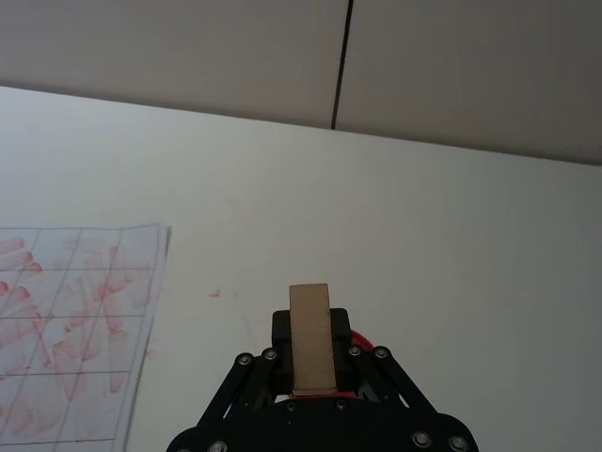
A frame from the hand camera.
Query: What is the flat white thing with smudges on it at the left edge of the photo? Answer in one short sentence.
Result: It is a sheet of paper.
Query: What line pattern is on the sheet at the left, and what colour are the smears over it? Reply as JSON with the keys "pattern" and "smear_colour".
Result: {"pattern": "grid", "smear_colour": "red"}
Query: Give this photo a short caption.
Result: Black gripper holding a tan block
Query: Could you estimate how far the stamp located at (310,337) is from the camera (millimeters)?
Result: 152 mm
